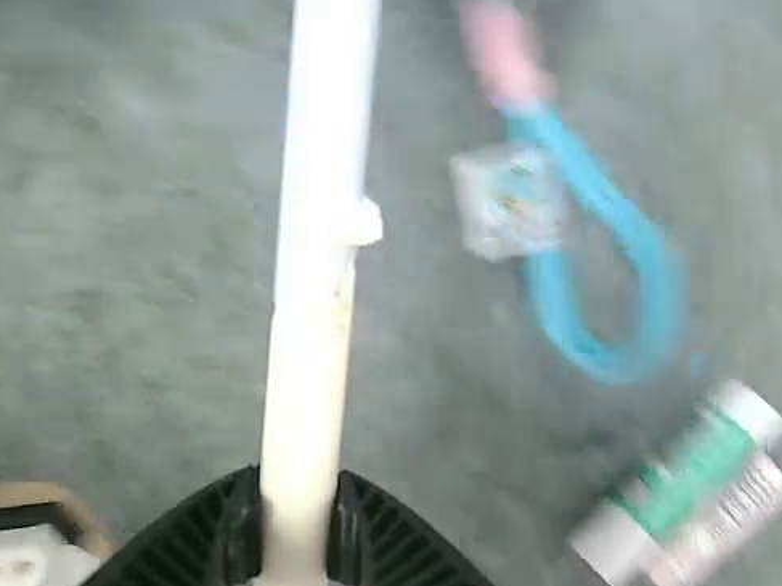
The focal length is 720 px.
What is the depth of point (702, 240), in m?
0.242
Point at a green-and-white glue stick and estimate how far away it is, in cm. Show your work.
Pixel: (622, 538)
Opposite edges: (591, 567), (762, 400)
Size in pixels = sqrt((762 - 591)**2 + (567 - 400)**2) = 239 px
Actual size ~ 8.4 cm
Depth = focal length * actual size / size in pixels = 720 * 8.4 / 239 = 25.3 cm
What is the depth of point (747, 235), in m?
0.244
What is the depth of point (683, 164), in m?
0.235
